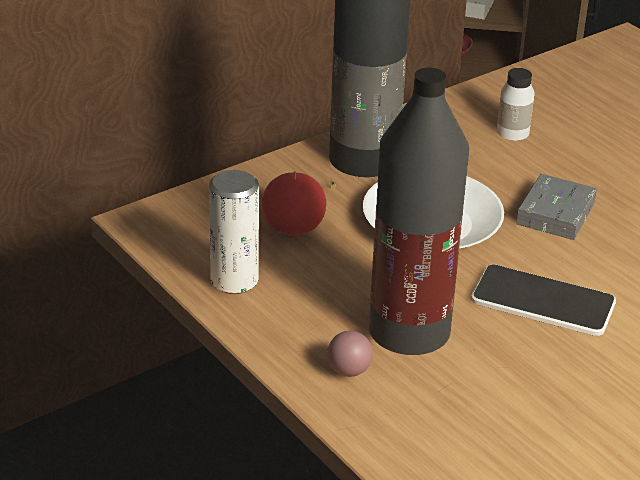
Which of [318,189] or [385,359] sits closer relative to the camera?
[385,359]

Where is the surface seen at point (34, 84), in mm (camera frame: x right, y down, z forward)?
(-393, -214, 2061)

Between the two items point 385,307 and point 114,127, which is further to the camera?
point 114,127

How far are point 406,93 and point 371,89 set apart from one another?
767 mm

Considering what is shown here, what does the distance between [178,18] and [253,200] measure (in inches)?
25.57

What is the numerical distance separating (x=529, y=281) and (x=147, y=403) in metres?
0.934

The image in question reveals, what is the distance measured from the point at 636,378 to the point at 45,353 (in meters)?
1.080

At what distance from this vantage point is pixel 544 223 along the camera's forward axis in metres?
1.753

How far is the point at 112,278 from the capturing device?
2332 mm

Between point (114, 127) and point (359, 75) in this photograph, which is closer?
point (359, 75)

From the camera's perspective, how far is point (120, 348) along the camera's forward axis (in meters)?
2.420

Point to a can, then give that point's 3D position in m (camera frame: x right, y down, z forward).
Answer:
[234, 231], at (-0.091, -0.009, 1.594)

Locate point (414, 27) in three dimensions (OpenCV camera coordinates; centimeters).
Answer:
(15.5, -34.9, 246.3)

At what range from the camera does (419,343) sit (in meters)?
1.565

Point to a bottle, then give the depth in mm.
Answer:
[418,221], 1473 mm

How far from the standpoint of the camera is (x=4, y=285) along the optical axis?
220.7 cm

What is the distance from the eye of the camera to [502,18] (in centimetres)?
319.9

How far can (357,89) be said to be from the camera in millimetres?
1775

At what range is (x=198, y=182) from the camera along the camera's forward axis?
1.825m
